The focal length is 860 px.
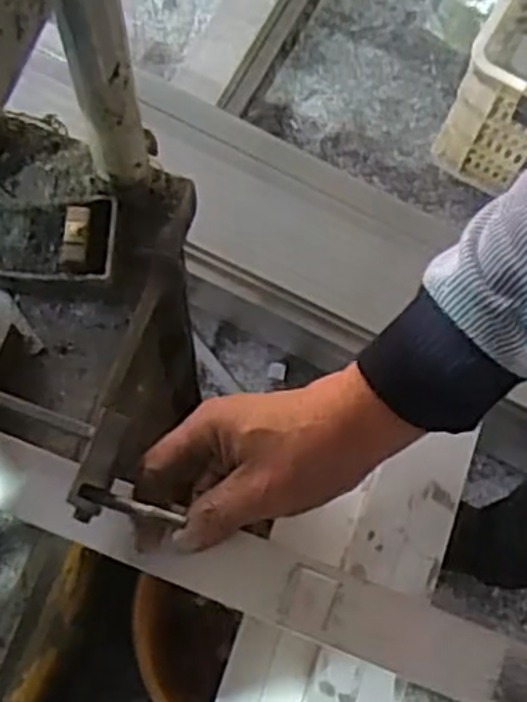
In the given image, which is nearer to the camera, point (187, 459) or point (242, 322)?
point (187, 459)

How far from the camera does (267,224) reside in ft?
3.553

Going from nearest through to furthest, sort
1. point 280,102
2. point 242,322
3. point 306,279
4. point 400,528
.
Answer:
1. point 400,528
2. point 306,279
3. point 242,322
4. point 280,102

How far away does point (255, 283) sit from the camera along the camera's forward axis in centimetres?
108.4

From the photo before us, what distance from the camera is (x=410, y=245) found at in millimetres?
1123

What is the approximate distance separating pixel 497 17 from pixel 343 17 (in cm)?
32.3

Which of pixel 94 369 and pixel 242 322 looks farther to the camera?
pixel 242 322

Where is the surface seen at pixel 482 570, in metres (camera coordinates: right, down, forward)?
(0.298, 0.299, 1.154)

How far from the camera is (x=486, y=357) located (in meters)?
0.407

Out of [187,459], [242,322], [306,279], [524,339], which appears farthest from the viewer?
[242,322]

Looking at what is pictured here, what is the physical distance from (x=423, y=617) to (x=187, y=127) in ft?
2.751

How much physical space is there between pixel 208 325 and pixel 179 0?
0.551 meters

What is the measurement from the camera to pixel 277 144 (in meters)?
1.170

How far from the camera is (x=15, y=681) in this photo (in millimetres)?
746

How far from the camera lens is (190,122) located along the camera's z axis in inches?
45.43

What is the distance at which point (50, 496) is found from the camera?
0.459 meters

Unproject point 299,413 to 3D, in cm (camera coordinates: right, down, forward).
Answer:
(1.8, 3.2, 42.8)

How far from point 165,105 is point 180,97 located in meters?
0.036

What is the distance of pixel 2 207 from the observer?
56.6 cm

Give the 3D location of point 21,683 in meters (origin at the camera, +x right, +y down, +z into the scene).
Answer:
(-0.220, 0.302, 0.750)

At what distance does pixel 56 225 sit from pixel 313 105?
36.84 inches

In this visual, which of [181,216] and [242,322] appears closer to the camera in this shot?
[181,216]

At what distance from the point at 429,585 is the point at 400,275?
0.437 metres
